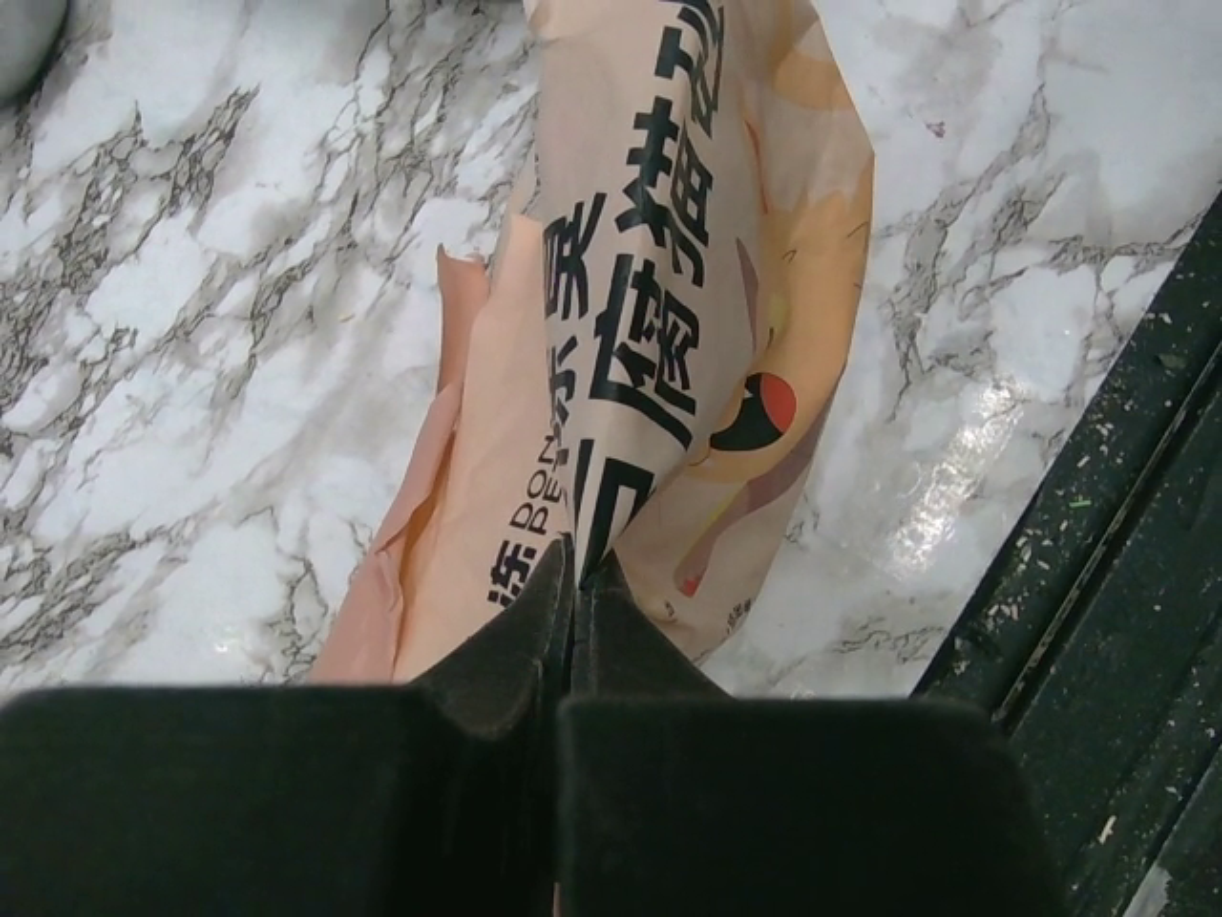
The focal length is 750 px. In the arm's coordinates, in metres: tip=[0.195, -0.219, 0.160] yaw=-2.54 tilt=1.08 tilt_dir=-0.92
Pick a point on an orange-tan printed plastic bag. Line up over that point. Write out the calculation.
Orange-tan printed plastic bag: at (642, 371)
Going straight down, the gripper lands at: (584, 561)
Error right in the picture ≈ 0.013 m
Error up in the picture ≈ 0.030 m
Picture right, in the arm's axes = (cos(yaw), sin(yaw)) = (cos(-2.54), sin(-2.54)) = (-0.824, -0.566)
Picture up, in the arm's axes = (-sin(yaw), cos(yaw)) = (0.566, -0.824)
Move = error right × picture right + error up × picture up = 0.013 × (-0.824, -0.566) + 0.030 × (0.566, -0.824) = (0.006, -0.032) m
Target = tip + move = (0.195, -0.219) + (0.006, -0.032) = (0.201, -0.251) m
Length of the move = √(0.006² + (-0.032)²) = 0.033 m
Lined up before the move (within 0.02 m)? 0.033 ≥ 0.02, so no
